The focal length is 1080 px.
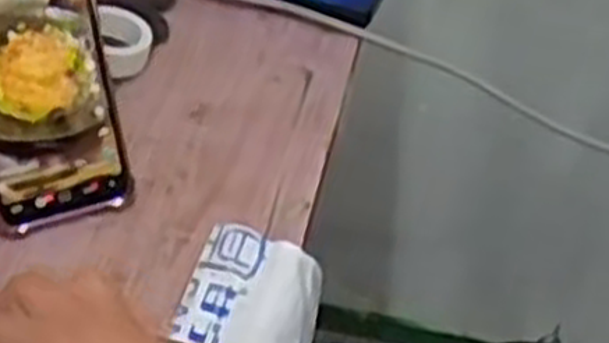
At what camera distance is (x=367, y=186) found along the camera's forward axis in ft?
4.036

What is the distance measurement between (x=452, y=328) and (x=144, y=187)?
0.878m

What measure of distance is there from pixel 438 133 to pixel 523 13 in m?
0.150

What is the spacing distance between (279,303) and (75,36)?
18.1cm

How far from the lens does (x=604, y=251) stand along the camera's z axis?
1293mm

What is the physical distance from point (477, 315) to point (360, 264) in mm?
174

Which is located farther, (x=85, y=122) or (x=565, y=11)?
(x=565, y=11)

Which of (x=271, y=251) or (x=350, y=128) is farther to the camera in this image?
(x=350, y=128)

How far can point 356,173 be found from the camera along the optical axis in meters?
1.215

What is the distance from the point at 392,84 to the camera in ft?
3.539

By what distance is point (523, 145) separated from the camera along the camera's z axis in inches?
45.86

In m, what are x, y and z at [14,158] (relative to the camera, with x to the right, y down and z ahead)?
(-0.159, -0.007, 0.588)

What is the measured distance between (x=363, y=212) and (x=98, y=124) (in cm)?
69.5

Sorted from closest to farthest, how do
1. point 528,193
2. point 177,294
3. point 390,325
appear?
1. point 177,294
2. point 528,193
3. point 390,325

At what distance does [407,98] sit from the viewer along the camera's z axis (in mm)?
1103

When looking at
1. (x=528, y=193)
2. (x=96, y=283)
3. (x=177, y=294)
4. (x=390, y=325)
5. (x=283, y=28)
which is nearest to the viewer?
(x=96, y=283)

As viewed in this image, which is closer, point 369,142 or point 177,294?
point 177,294

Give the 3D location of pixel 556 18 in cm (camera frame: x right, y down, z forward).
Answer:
(25.4, -15.4, 110.9)

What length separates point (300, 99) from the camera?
2.301 feet

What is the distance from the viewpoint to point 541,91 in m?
1.181

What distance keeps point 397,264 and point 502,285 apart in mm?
131

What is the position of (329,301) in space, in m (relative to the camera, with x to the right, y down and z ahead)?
(0.032, 0.171, 1.443)

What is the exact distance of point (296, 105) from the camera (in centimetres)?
69.6
